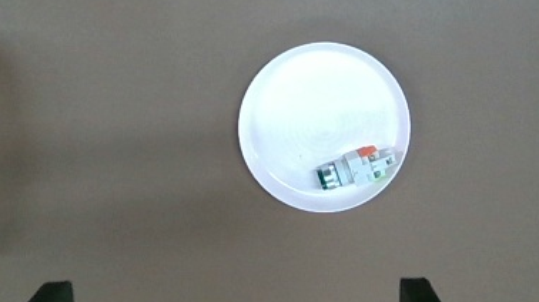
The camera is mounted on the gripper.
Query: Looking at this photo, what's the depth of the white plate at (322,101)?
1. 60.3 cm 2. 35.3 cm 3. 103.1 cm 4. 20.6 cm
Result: 1. 60.3 cm
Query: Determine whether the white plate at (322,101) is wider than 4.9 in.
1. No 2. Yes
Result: 2. Yes
